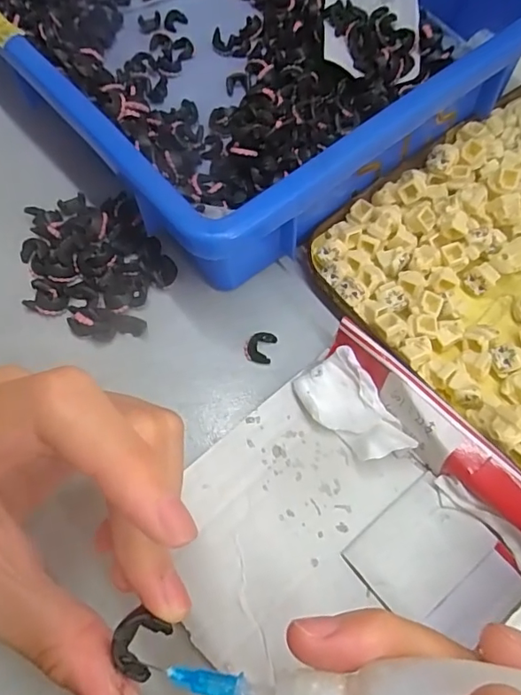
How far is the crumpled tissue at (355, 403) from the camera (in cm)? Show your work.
Endpoints: (337, 347), (411, 450)
Real size: about 5.5 cm
Size in the image = sqrt((411 - 337)^2 + (450 - 347)^2) = 127 px
Focal length: about 520 px
Distance from the camera = focal length * real size / size in the image = 520 * 5.5 / 127 = 22.5 cm
